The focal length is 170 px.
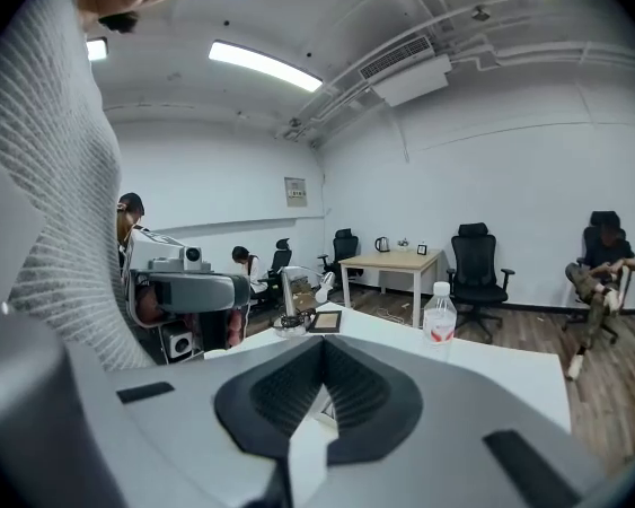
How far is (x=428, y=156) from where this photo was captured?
1.874 meters

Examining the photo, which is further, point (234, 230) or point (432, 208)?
point (234, 230)

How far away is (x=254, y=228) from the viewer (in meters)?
2.676

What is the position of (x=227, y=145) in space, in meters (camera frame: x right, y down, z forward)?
(-1.434, -1.725, 2.263)

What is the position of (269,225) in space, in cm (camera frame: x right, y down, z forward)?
(-82.8, -49.2, 283.0)

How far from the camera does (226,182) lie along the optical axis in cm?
231.5

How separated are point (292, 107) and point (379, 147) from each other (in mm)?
1563

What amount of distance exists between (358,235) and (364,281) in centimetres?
86.0

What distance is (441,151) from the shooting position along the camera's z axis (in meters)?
1.726

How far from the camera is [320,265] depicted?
3.468 meters

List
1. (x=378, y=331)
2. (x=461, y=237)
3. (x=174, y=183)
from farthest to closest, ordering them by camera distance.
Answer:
(x=174, y=183) → (x=461, y=237) → (x=378, y=331)

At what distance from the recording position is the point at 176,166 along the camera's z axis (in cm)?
184.8

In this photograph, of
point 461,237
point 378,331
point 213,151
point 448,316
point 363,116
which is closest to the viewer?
point 448,316

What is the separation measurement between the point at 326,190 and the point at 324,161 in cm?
62.4

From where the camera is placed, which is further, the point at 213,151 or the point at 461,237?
the point at 213,151

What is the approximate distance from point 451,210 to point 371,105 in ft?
6.887

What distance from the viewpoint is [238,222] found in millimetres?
2509

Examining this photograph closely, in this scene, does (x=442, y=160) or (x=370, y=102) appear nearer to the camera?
(x=442, y=160)

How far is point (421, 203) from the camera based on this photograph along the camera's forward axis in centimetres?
207.4

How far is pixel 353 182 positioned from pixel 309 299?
2171mm

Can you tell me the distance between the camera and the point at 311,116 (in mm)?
2494

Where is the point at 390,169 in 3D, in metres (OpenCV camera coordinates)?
(1.112, -1.286, 2.325)

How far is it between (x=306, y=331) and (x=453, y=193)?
7.636 feet
